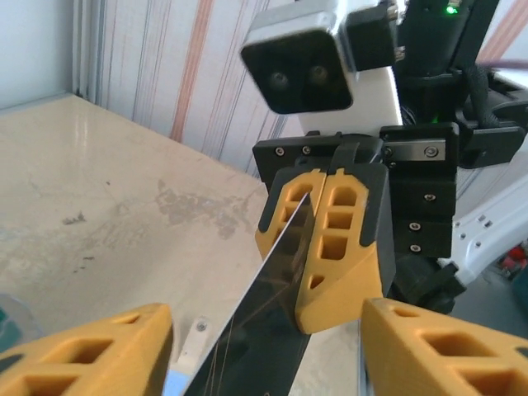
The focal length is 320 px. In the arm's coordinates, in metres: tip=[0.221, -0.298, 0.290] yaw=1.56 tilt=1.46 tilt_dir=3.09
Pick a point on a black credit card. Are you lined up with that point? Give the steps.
Black credit card: pixel (264, 330)
Spot straight below the gripper: (261, 317)
Offset right in the picture: about 0.003 m
Offset up in the picture: about 0.001 m
Picture right, in the arm's axes = (cos(yaw), sin(yaw)) = (cos(1.56), sin(1.56)) = (0.011, 1.000)
Picture up, in the arm's axes = (-sin(yaw), cos(yaw)) = (-1.000, 0.011)
Move = offset right * picture right + offset up * picture up = 0.003 * (0.011, 1.000) + 0.001 * (-1.000, 0.011) = (-0.001, 0.003) m
New position = tip + move = (0.221, -0.298) + (-0.001, 0.003) = (0.220, -0.295) m
Length of the move = sqrt((-0.001)^2 + 0.003^2) = 0.003 m
Lined up (within 0.02 m)? 0.003 < 0.02, so yes
